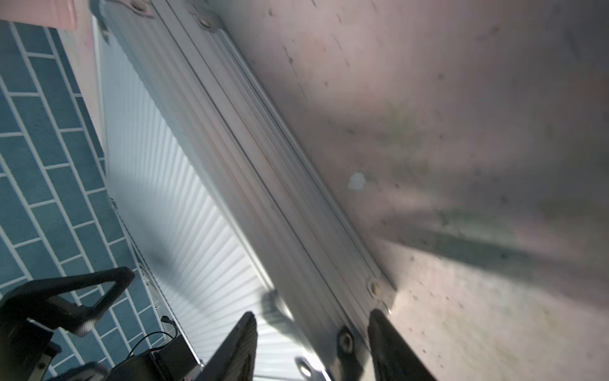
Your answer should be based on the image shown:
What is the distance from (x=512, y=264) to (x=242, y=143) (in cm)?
12.9

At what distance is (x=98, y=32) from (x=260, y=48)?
0.273ft

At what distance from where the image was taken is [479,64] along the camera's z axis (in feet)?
0.25

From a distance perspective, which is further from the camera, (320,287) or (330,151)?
(330,151)

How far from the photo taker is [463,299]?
4.12 inches

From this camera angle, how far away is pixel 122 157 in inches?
6.88

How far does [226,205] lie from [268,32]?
0.324ft

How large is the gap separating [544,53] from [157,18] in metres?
0.16

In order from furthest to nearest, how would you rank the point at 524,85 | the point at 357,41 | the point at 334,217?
the point at 334,217 > the point at 357,41 > the point at 524,85

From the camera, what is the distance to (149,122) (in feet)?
0.37

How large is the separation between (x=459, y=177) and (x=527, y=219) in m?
0.03

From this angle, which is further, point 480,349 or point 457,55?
point 480,349

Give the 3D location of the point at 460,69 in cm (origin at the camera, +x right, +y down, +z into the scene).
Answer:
(5.9, -4.4, 8.1)

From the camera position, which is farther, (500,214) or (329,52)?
(329,52)

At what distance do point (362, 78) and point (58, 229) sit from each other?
662 mm

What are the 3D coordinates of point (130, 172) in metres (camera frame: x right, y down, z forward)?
(-0.144, -0.017, 0.176)

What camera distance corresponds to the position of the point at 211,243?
11.6 centimetres

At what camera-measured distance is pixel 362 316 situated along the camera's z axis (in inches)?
3.97

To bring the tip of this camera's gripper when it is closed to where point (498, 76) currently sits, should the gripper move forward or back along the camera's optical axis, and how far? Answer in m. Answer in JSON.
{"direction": "back", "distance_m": 0.020}

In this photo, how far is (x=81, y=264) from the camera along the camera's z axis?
0.49 metres

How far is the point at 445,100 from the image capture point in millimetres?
86

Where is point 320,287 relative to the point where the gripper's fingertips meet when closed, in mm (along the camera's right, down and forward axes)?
(7, -12, 1)

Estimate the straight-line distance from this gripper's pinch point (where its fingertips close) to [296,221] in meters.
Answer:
0.04

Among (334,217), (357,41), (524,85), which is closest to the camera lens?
(524,85)

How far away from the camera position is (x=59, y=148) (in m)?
0.43

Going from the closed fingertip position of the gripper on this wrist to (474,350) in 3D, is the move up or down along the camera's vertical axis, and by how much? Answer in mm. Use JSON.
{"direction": "down", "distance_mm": 24}

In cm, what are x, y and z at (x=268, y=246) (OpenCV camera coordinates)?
(-1.5, 2.1, 9.1)
